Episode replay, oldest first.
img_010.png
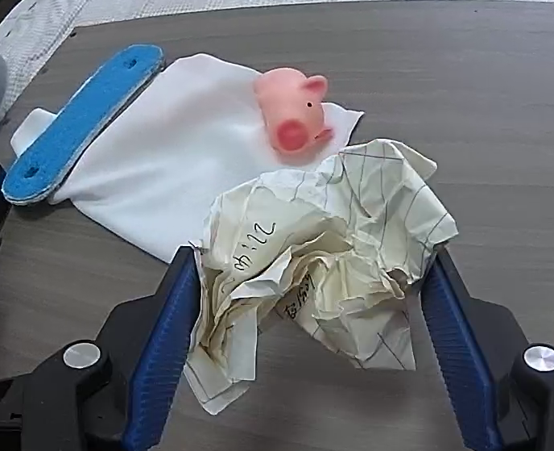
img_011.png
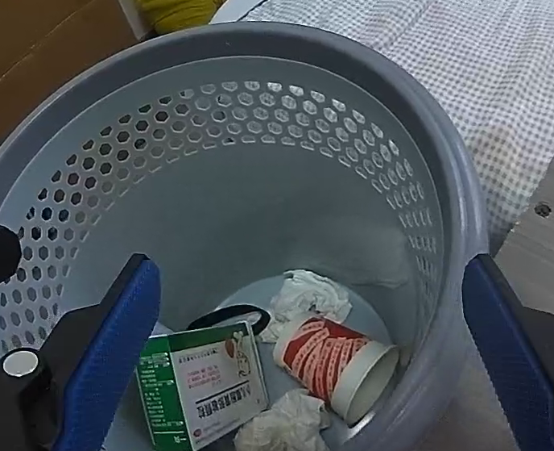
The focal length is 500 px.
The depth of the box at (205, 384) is 0.32 metres.
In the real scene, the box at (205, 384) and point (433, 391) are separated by 0.20 metres, point to point.
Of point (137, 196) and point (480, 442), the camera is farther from point (137, 196).
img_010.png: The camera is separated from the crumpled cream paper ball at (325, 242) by 0.12 metres.
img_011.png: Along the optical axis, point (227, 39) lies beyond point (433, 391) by 0.12 metres.
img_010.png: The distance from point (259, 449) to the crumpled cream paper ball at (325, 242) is 0.09 metres.
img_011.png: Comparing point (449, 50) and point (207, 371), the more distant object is point (449, 50).
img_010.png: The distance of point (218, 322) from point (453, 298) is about 0.05 metres.
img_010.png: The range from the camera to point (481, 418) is 0.07 metres.
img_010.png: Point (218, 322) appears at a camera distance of 0.12 metres.
